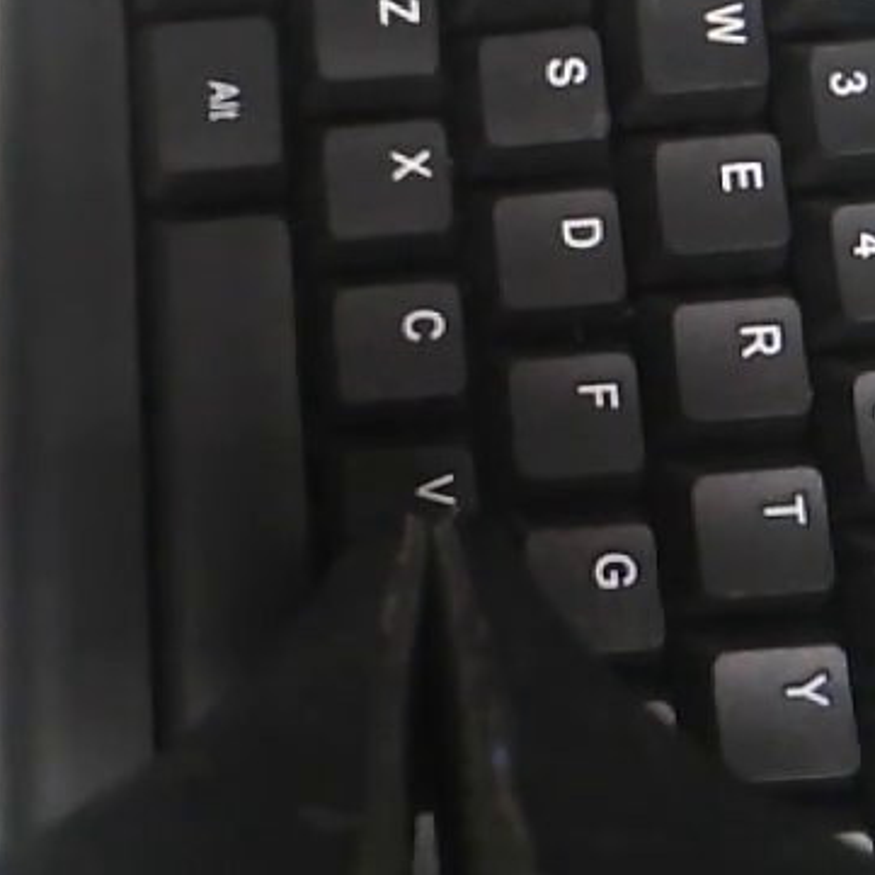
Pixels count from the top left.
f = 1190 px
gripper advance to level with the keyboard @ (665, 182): 34 mm
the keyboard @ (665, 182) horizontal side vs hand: right
